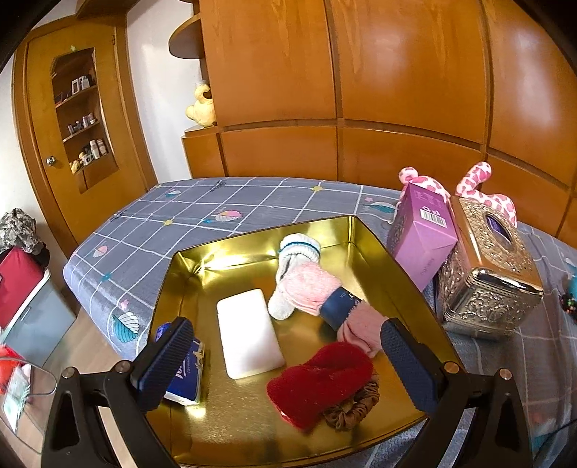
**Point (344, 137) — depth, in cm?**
52.2 centimeters

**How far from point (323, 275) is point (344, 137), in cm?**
43.1 centimeters

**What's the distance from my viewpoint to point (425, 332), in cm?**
17.6 centimeters

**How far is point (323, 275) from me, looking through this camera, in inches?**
8.8 inches

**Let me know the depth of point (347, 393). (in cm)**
13.8 centimeters

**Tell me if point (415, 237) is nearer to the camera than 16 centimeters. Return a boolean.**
false

